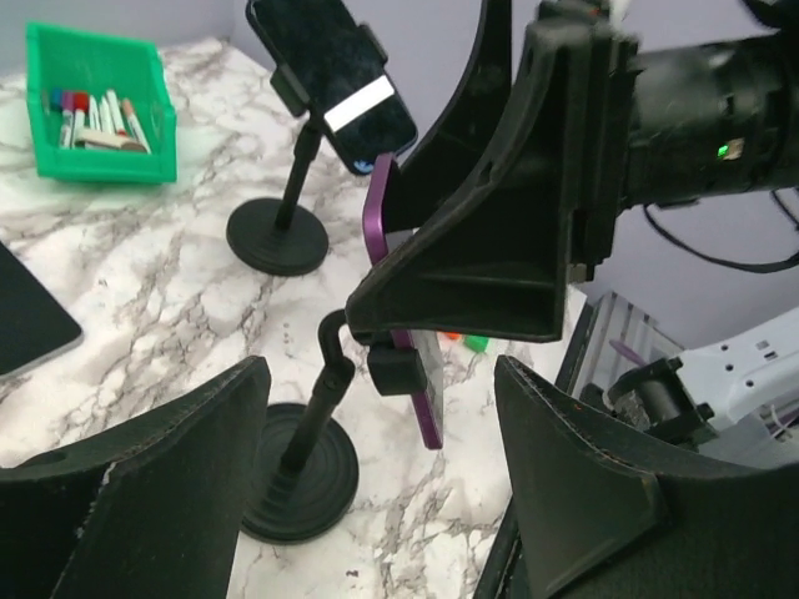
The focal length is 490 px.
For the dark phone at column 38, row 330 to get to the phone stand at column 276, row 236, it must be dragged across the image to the right.
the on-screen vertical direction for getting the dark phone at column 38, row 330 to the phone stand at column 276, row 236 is up
